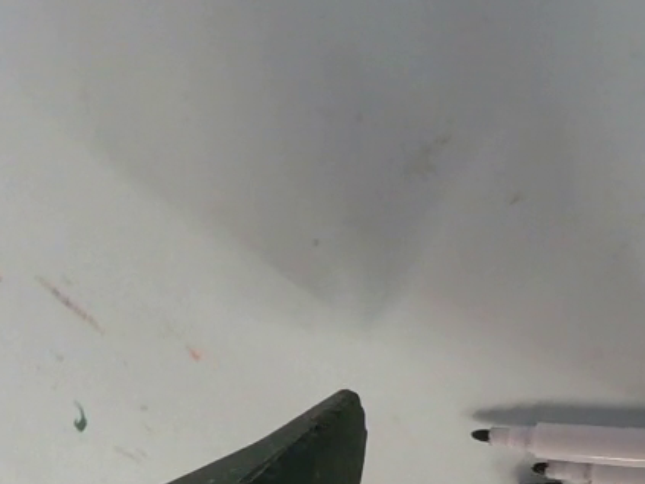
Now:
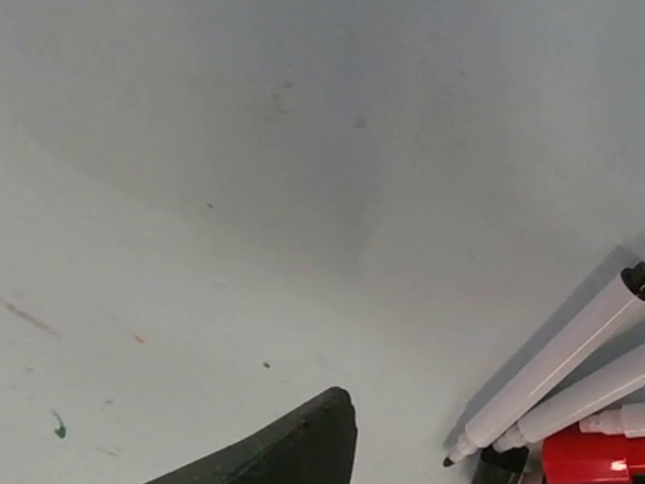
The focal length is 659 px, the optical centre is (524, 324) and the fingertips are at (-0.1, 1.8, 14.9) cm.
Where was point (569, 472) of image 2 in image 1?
out of view
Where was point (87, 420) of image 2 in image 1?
[114, 420]
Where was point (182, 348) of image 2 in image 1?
[240, 372]
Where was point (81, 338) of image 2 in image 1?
[127, 339]
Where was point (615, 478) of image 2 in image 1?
out of view
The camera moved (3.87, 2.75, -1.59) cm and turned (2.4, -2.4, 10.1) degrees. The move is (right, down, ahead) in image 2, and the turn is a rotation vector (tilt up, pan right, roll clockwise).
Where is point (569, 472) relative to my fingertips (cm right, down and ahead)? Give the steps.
Match in image 1: out of view, so can't triangulate
Depth ≈ 18.1 cm
Right of the camera = (x - centre x) * depth / focal length = (569 - 524) * 18.1 / 659 = 1.2 cm
Down from the camera = (y - centre y) * depth / focal length = (472 - 324) * 18.1 / 659 = 4.1 cm
From the fingertips = (right, down, depth) - fingertips = (1.2, 4.1, 18.1) - (-0.1, 1.8, 14.9) = (1.3, 2.3, 3.2) cm
Between the fingers? no
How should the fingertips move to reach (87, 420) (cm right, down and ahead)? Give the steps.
Match in image 1: (114, 420)
Lens distortion: small
With the camera's turn undone = (114, 420) rotated by (-2.4, 2.4, -10.1) degrees = (173, 513)
Parallax in y = 513 - 420 = 93 px
Pixels from centre = 513 - 324 = 189 px
Depth = (focal length * move down - pixels from centre * move ahead) / parallax = (659 * 2.75 - 189 * (-1.59)) / 93 = (1812.25 - (-300.51)) / 93 = 2112.76 / 93 = 22.7 cm
Right of the camera = (x - centre x) * depth / focal length = (87 - 524) * 22.7 / 659 = -15.1 cm
Down from the camera = (y - centre y) * depth / focal length = (420 - 324) * 22.7 / 659 = 3.3 cm
From the fingertips = (right, down, depth) - fingertips = (-15.1, 3.3, 22.7) - (-0.1, 1.8, 14.9) = (-15.0, 1.5, 7.8) cm
Between the fingers? no
